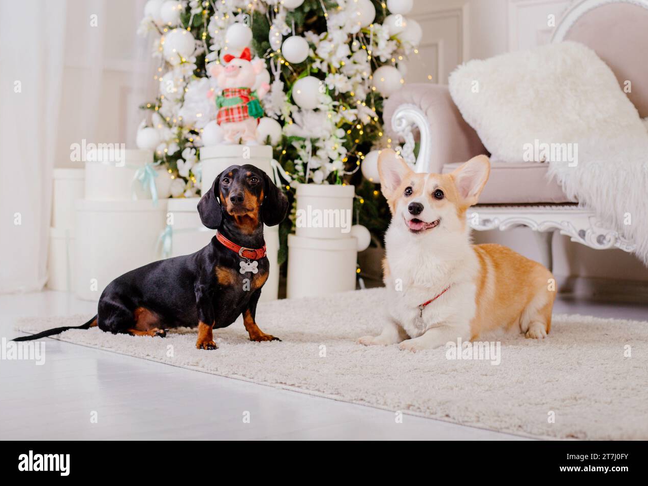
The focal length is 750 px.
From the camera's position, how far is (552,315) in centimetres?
296

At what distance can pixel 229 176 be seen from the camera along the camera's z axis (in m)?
2.17

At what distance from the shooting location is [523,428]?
1403mm

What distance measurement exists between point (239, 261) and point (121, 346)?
43 centimetres

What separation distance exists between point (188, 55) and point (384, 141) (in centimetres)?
114

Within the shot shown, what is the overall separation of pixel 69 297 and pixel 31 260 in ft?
1.21

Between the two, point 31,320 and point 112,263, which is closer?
point 31,320

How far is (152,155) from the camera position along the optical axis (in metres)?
3.66

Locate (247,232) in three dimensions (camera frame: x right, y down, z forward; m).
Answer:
(-0.23, -0.03, 2.21)

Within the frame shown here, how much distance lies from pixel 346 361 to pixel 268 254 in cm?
150

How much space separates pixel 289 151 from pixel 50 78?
1.26 meters

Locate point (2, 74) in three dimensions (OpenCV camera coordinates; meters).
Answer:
(-1.55, -0.81, 3.60)

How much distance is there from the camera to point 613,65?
3679 mm

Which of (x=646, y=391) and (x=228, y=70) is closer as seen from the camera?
(x=646, y=391)

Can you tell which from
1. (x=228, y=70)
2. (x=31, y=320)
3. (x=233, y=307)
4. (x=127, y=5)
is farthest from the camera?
(x=127, y=5)

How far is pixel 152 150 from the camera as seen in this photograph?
12.6ft

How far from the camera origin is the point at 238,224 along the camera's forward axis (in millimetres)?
2195

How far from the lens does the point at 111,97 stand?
4190 millimetres

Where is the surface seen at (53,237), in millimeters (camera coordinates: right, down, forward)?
(-1397, -30, 3858)

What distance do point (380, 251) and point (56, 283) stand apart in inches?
74.5

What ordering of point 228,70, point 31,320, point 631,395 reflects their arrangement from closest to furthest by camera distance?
1. point 631,395
2. point 31,320
3. point 228,70

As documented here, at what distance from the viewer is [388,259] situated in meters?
2.31

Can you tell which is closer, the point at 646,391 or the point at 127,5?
the point at 646,391
